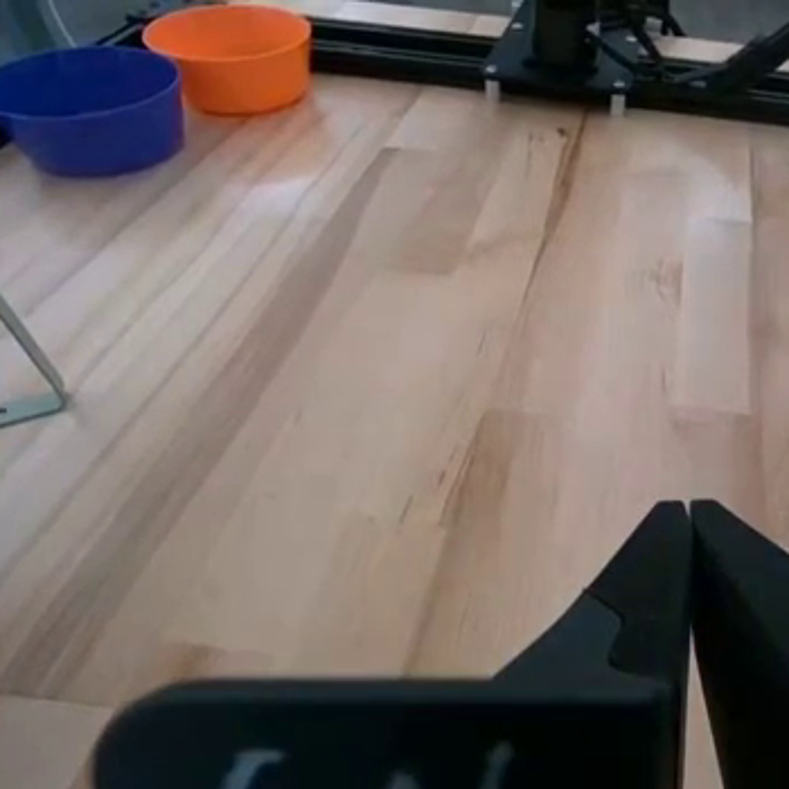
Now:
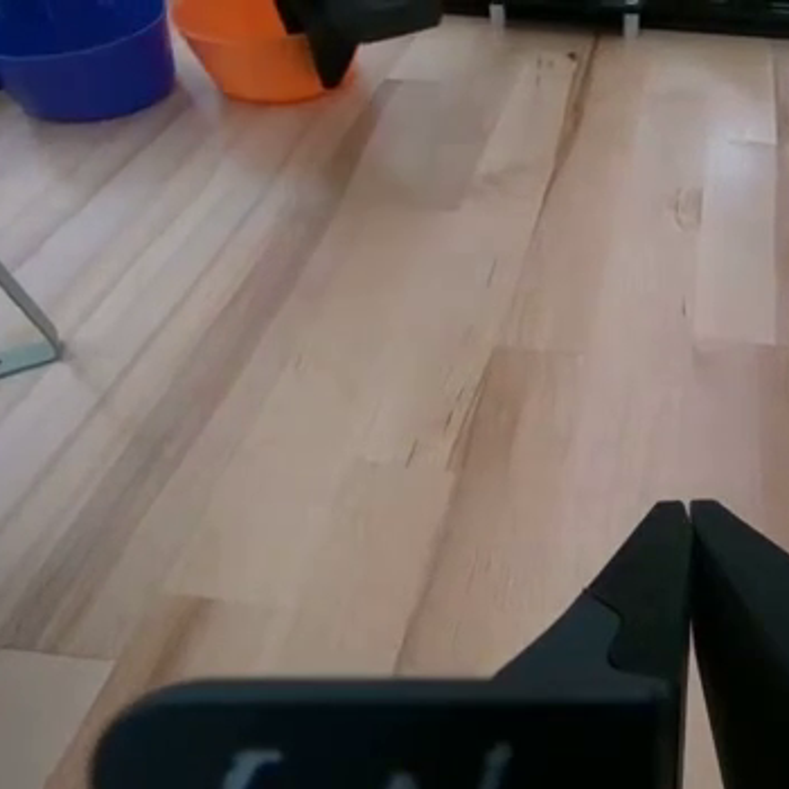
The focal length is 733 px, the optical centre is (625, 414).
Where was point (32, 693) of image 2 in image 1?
[33, 738]
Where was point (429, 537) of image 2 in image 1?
[421, 591]
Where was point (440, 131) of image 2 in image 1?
[436, 200]
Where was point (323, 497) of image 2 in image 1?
[320, 550]
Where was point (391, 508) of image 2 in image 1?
[385, 562]
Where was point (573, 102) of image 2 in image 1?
[562, 176]
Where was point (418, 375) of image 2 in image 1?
[412, 434]
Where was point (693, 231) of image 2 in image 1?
[672, 303]
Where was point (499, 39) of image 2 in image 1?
[493, 113]
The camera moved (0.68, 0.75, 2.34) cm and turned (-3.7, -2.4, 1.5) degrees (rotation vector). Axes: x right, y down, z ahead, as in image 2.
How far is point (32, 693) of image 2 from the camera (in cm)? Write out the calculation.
Match in image 1: (33, 738)
Lens distortion: too large to triangulate
Estimated depth ≈ 23.9 cm
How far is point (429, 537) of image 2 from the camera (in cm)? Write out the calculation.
Match in image 1: (421, 591)
Lens distortion: small
Corrected for the turn = (421, 591) rotated by (3.7, 2.4, -1.5) degrees = (460, 545)
Parallax in x = 460 - 429 = 31 px
Pixels from centre = 460 - 625 = -165 px
Depth = (focal length * move right - pixels from centre * move ahead) / parallax = (733 * 0.68 - (-165) * 2.34) / 31 = (498.44 - (-386.1)) / 31 = 884.54 / 31 = 28.5 cm
